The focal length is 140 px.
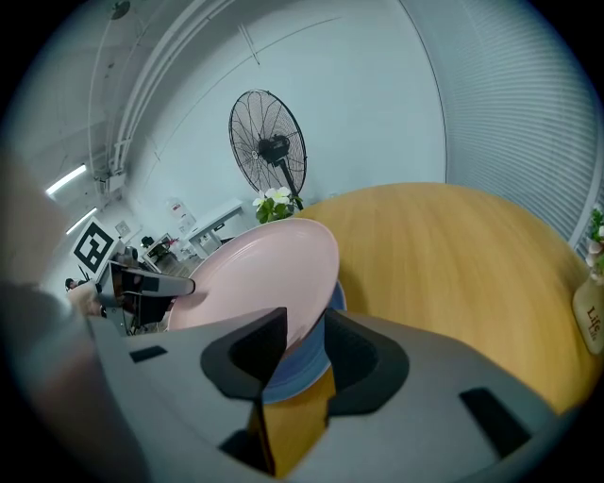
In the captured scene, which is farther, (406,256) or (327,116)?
(327,116)

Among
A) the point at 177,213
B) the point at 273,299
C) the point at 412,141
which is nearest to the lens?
the point at 273,299

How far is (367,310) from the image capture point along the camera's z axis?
0.184 metres

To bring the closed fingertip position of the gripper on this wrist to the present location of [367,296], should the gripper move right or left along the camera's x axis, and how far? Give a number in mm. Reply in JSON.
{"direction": "right", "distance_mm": 102}

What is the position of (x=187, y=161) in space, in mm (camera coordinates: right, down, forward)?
(-1816, -1193, 1659)

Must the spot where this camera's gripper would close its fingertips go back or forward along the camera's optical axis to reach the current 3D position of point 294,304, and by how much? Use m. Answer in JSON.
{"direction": "forward", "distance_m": 0.029}

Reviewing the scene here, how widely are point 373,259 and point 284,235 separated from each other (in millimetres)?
170

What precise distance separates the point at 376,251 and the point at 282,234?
0.605ft

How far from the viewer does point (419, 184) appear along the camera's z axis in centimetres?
41.0

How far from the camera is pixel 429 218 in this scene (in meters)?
0.271

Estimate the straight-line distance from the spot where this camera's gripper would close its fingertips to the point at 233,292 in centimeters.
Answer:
11.4

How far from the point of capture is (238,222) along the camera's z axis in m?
2.175

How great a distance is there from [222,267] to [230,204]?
135.4 cm

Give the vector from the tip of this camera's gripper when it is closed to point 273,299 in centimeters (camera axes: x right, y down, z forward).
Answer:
(-2.9, 1.3, 4.2)

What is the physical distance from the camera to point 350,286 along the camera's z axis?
22.8 centimetres

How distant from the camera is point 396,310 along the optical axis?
6.55 inches

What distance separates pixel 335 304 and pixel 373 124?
4.491ft

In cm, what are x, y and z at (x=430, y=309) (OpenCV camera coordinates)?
(16.9, 9.6, 14.5)

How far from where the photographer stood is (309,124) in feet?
3.616

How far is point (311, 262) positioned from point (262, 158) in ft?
3.195

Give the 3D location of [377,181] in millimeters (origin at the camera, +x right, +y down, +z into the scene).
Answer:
(685, -548, 1216)

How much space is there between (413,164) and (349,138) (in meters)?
0.606

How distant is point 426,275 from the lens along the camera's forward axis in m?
0.183

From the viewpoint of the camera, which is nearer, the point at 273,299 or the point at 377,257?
the point at 273,299

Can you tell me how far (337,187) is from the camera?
140.9cm

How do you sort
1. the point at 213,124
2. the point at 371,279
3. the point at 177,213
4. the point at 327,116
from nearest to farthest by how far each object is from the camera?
the point at 371,279 → the point at 327,116 → the point at 213,124 → the point at 177,213
